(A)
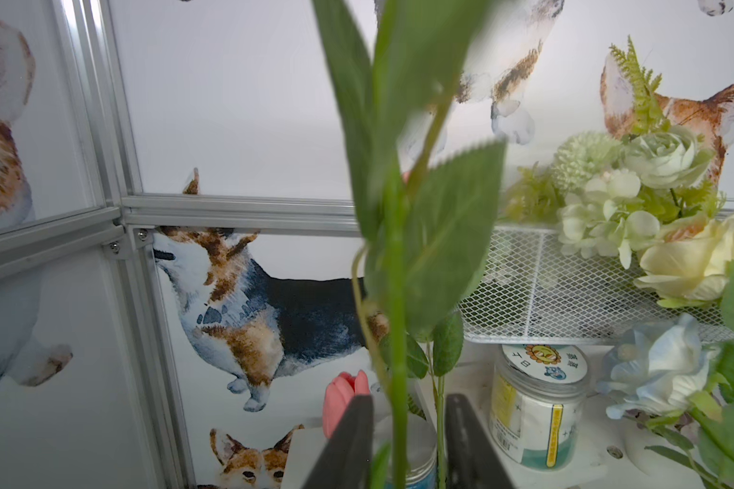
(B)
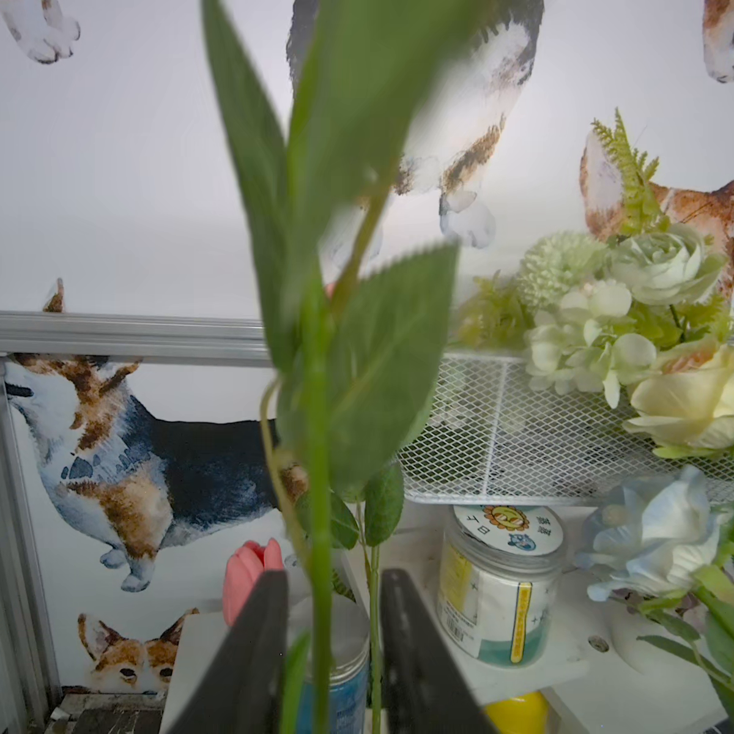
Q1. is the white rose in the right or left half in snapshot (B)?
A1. right

